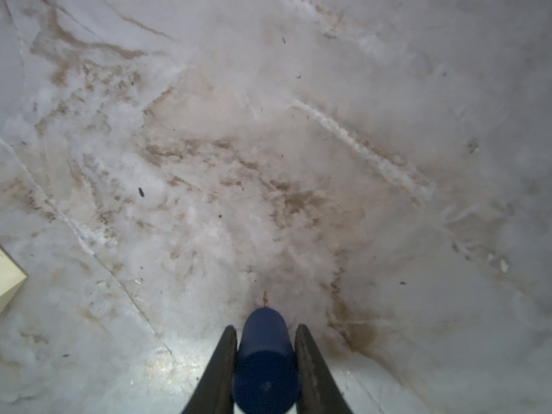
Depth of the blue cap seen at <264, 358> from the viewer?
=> About 7.7 cm from the camera.
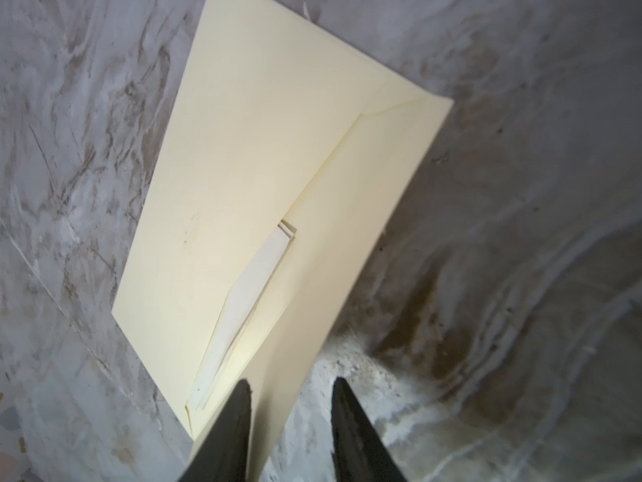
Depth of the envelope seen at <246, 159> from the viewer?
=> About 11.9 cm from the camera.
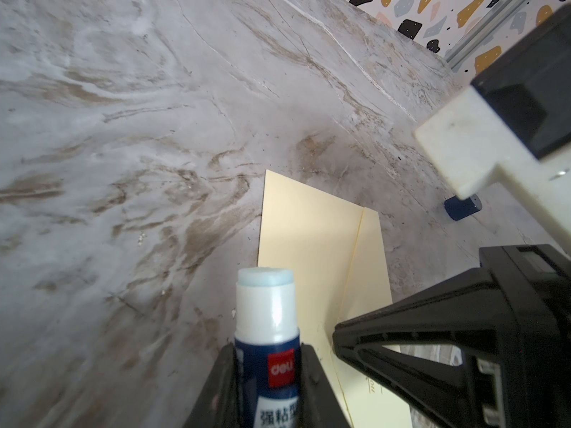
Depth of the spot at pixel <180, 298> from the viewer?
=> About 11.4 cm from the camera.
